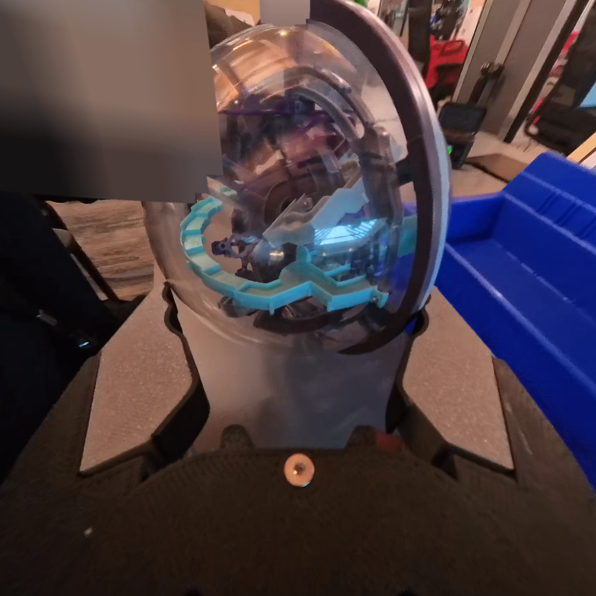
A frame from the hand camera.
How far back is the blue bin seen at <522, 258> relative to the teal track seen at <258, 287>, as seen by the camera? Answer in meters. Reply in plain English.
That's about 0.21 m.

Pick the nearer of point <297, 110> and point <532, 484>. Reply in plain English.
It looks like point <532, 484> is nearer.

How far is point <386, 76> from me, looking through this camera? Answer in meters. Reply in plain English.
Close to 0.07 m.

